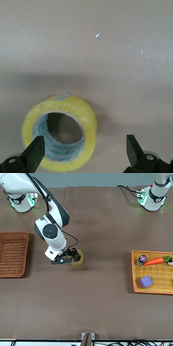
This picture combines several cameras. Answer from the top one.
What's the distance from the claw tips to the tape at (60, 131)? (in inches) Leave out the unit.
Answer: 3.7
